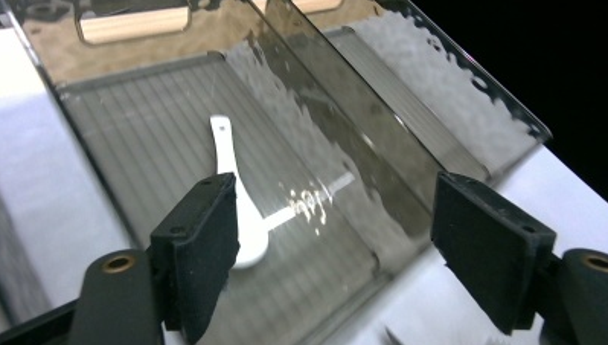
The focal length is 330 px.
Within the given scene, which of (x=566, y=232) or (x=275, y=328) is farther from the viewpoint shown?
(x=566, y=232)

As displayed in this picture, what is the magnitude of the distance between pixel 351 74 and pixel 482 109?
0.17 metres

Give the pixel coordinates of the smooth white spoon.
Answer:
[238,194]

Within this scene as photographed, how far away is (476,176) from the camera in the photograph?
0.35m

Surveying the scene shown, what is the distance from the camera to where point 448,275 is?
277mm

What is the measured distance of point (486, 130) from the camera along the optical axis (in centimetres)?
34.6

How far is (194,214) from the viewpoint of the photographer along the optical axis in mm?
76

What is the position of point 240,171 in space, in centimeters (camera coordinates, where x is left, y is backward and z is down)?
(5.1, -26.7, -0.1)

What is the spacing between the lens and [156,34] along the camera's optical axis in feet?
0.91

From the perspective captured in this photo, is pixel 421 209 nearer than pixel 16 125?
Yes

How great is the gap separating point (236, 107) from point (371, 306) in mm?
200

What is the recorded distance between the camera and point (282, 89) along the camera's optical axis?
0.906 ft

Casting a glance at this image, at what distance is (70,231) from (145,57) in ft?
0.52

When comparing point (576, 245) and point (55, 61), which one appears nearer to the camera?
point (55, 61)

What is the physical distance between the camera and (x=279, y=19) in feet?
0.98

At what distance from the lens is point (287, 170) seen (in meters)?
0.28

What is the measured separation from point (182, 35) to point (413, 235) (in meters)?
0.25

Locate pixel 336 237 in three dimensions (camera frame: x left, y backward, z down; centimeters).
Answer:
(-2.5, -26.1, 5.1)
